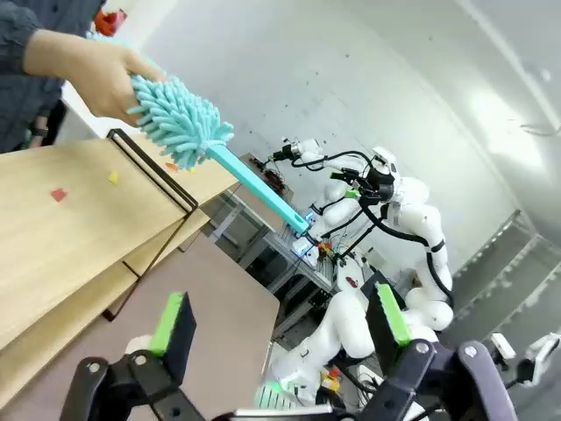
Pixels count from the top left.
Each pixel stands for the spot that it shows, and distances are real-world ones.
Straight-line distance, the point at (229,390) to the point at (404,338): 73.4 cm.
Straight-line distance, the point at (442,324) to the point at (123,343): 99.7 cm.
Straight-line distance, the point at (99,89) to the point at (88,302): 32.5 cm.
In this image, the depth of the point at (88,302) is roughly 42.9 cm.
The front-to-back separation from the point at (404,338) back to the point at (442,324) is 88.5 cm.
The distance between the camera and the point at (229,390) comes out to 70.0 cm.
